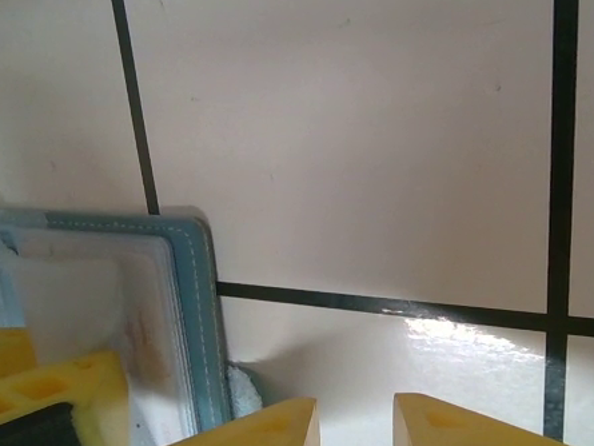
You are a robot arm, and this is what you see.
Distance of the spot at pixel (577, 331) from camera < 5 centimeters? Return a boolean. False
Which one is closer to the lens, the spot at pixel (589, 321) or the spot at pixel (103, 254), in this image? The spot at pixel (589, 321)
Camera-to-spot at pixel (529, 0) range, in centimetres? 8.7 centimeters
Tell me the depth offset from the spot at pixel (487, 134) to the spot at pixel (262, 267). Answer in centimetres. 3.4 centimeters
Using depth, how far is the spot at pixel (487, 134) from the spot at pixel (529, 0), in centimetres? 2.4 centimeters
